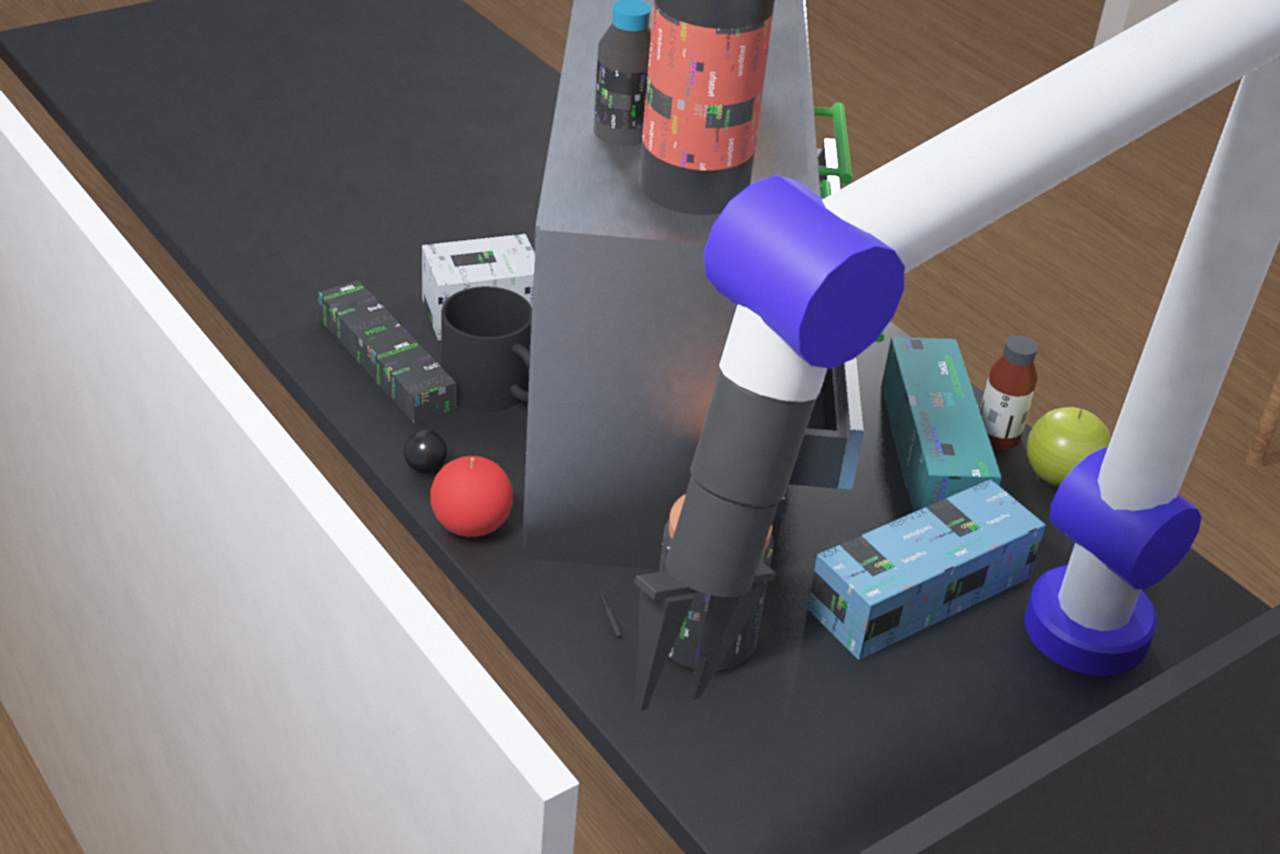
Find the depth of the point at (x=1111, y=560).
1.35 m
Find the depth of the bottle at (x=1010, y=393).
1.61 m
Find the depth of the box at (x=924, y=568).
1.41 m
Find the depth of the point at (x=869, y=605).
1.38 m
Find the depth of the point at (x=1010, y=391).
1.61 m
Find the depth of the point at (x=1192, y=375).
1.26 m
